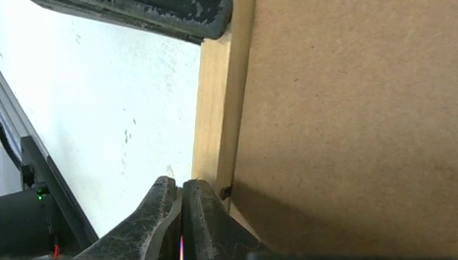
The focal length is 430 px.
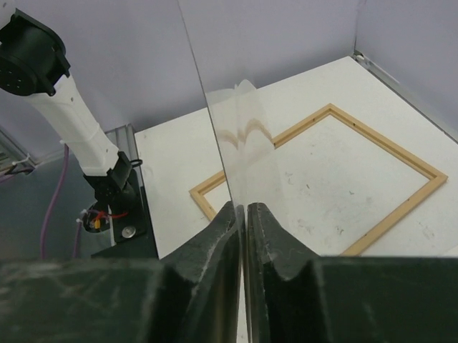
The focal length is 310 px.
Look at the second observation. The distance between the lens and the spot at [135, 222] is 27.6 in.
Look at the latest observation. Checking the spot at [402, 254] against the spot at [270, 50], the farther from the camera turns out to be the spot at [270, 50].
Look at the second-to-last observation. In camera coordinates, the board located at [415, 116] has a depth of 4.1 in.
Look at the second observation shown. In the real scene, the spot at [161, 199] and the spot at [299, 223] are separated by 12.7 in, point to point.
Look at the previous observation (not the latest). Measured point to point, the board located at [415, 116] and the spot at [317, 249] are 2.2 in apart.
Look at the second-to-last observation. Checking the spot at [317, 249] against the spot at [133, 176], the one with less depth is the spot at [317, 249].
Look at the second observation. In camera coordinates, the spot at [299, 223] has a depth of 24.5 in.
